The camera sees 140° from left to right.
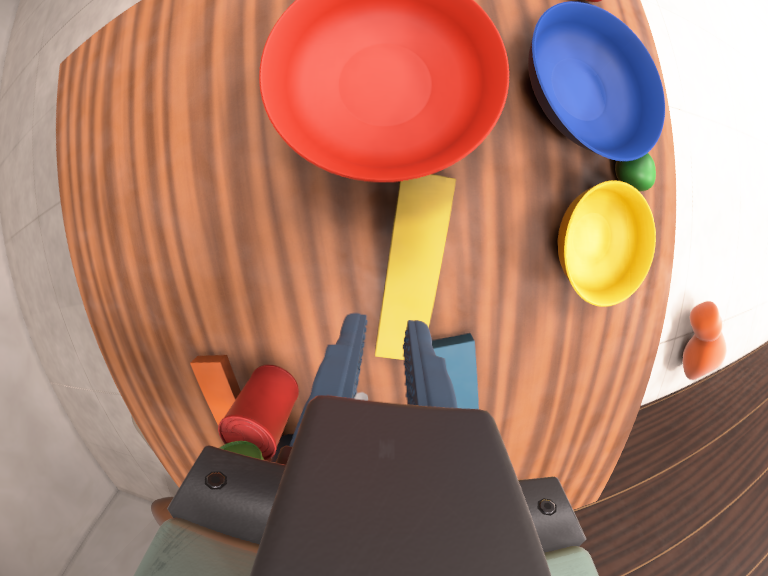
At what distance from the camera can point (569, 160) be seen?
247 mm

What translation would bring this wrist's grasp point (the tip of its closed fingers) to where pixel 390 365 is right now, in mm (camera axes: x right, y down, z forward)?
(6, 56, 148)

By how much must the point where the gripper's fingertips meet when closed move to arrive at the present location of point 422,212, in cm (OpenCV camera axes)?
(3.1, -8.5, 8.3)

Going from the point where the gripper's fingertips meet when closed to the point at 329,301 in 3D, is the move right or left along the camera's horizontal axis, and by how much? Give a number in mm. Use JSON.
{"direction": "left", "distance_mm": 53}

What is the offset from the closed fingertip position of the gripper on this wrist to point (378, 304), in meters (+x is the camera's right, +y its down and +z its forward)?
(-0.006, -0.008, 0.127)

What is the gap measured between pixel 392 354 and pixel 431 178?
162mm

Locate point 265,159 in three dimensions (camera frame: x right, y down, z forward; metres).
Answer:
(-0.107, -0.116, 0.254)

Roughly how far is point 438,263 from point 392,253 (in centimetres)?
4.0

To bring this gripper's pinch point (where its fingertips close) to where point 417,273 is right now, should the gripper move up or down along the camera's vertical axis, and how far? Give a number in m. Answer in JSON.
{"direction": "up", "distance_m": 0.035}

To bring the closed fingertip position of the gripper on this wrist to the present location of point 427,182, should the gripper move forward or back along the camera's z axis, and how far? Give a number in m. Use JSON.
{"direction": "forward", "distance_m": 0.075}

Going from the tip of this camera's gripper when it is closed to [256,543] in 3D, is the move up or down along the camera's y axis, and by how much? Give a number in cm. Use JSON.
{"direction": "down", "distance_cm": 2.0}

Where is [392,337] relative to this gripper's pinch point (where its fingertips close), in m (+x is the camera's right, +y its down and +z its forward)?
(0.007, 0.022, 0.118)

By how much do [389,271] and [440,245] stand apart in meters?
0.048

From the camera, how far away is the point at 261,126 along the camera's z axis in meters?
0.244

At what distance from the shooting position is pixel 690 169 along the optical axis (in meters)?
0.916

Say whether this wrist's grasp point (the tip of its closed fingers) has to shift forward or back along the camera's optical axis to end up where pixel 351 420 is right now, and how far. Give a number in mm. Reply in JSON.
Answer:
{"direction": "back", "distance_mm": 124}

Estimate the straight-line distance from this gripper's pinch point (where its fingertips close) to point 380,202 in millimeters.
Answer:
138

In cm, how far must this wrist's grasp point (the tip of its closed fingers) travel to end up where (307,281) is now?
14.5

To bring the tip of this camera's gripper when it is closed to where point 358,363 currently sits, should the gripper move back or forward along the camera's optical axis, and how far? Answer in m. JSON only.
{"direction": "back", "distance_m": 0.047}

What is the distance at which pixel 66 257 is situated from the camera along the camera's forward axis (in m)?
1.110
